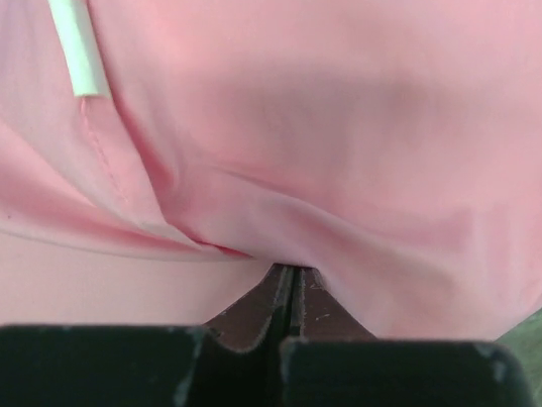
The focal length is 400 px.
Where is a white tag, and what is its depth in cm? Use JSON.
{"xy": [71, 16], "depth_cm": 13.1}
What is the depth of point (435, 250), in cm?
18.8
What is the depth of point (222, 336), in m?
0.07
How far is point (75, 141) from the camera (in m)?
0.14
